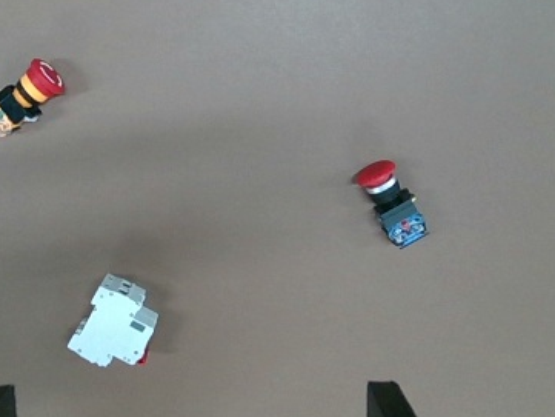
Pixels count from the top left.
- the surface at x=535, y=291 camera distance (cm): 61.7
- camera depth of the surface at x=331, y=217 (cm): 58.6
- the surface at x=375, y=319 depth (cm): 61.6
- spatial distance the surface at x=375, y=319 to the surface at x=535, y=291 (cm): 16.1
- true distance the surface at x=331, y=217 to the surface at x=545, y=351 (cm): 26.4
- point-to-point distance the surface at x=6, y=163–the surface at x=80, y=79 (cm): 11.1
